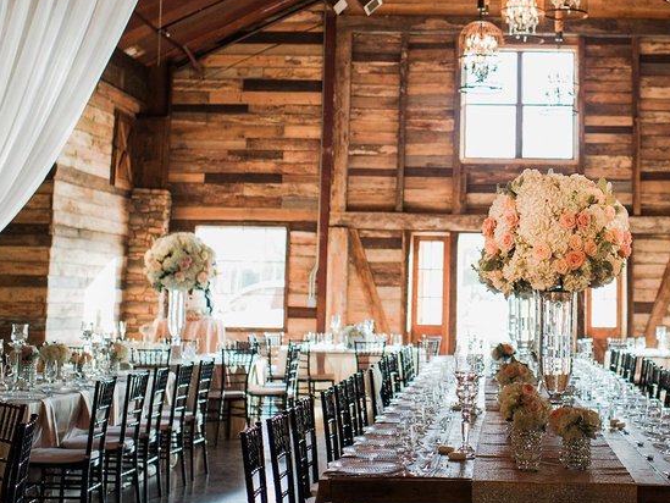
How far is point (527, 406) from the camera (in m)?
4.246
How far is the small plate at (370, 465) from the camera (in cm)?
435.9
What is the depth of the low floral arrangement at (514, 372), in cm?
537.9
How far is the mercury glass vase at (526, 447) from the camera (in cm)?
428.9
